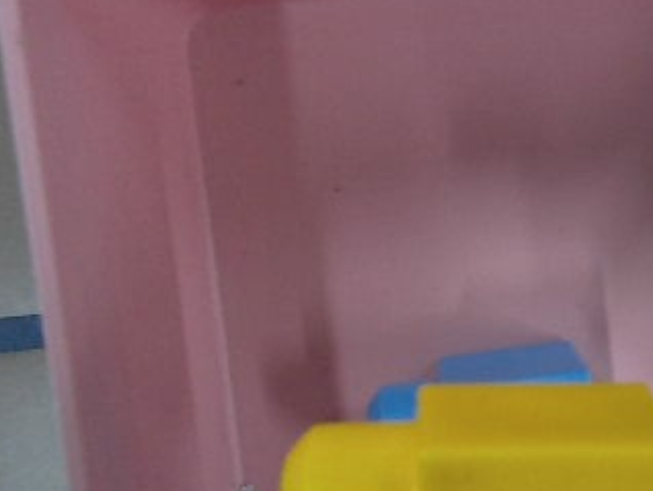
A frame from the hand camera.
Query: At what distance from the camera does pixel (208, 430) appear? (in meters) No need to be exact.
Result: 0.25 meters from the camera.
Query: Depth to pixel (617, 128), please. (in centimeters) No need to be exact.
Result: About 26 centimeters.
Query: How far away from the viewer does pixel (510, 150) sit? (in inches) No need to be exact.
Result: Depth: 10 inches.
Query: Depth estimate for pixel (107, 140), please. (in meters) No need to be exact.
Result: Estimated at 0.20 meters.
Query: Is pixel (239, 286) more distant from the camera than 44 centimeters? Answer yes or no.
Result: no
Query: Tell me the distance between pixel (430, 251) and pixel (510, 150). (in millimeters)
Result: ~36 millimeters
